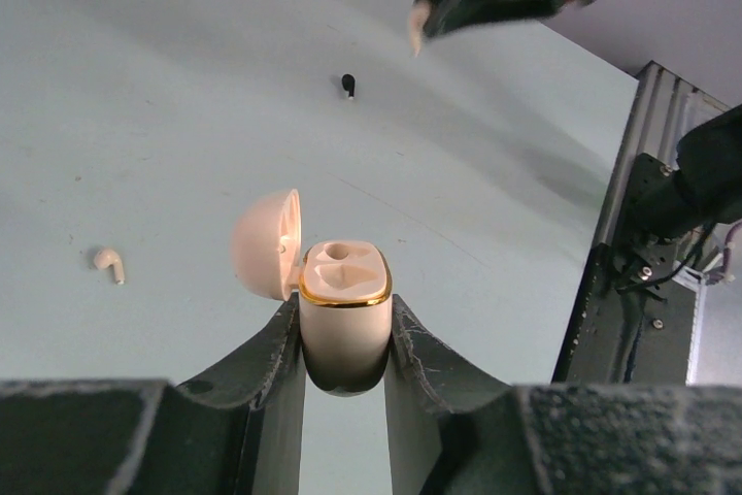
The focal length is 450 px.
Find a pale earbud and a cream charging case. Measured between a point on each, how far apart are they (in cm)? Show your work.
Pale earbud: pixel (106, 258), depth ~ 35.2 cm
Cream charging case: pixel (340, 275), depth ~ 10.5 cm
Offset in the image plane ~ 19.4 cm
Depth offset = 35.2 - 10.5 = 24.7 cm
Straight-line distance = sqrt(offset in the image plane**2 + depth offset**2) = sqrt(19.4**2 + 24.7**2) = 31.4 cm
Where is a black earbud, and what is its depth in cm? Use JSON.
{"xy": [346, 77], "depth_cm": 49.2}
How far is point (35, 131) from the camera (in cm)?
39.4
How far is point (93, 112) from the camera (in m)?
0.415
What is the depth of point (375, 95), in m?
0.509
